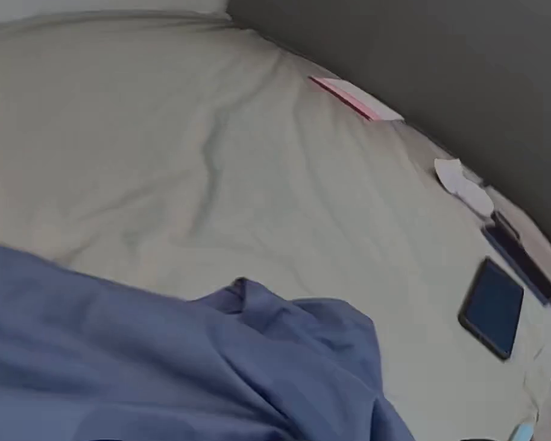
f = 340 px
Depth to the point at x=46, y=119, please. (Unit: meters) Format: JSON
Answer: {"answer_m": 0.337}
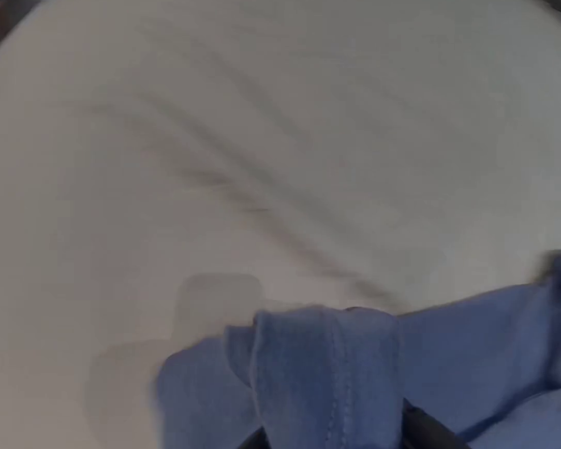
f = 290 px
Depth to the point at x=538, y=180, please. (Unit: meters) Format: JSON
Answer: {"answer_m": 0.222}
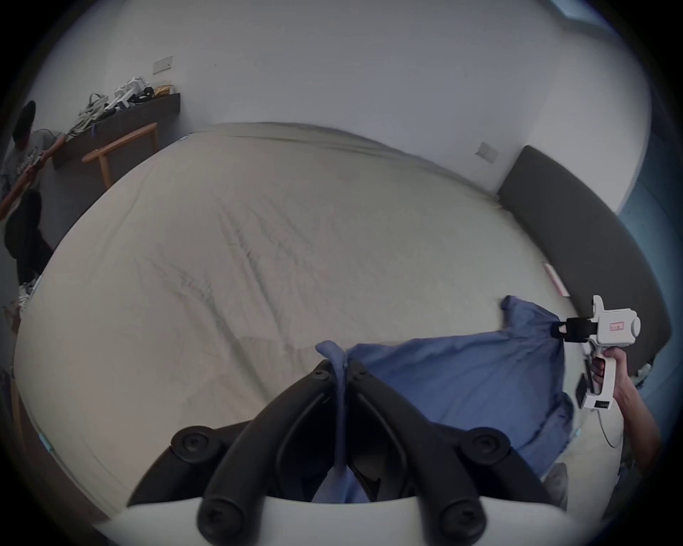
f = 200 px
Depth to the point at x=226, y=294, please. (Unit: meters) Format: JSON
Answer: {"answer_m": 0.241}
